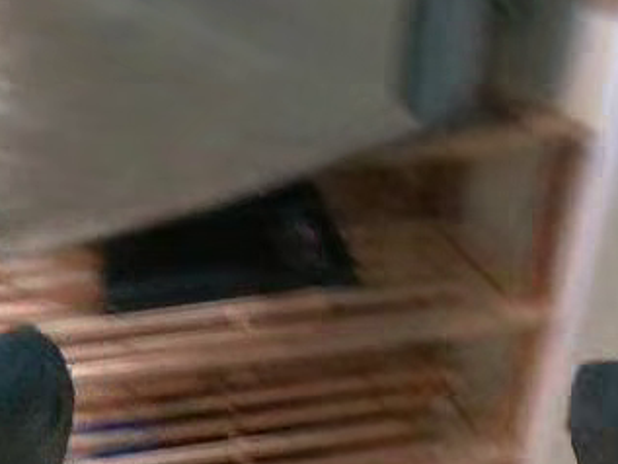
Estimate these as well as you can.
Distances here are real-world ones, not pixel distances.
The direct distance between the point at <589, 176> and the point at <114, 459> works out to 22.1 inches.
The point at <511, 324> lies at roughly 29.5 inches from the camera.
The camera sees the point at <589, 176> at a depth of 26.3 inches.
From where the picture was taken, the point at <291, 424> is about 34.8 inches away.
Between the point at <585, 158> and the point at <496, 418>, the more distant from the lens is the point at <496, 418>.
